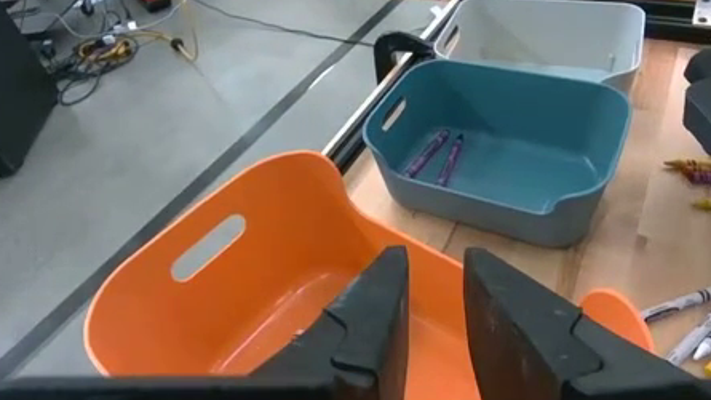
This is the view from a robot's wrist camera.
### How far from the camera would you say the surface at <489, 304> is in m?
0.084

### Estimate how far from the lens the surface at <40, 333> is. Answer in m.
1.550

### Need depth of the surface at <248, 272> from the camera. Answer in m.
0.391

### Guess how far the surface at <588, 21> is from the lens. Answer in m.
0.537

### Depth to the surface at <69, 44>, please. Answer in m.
2.870

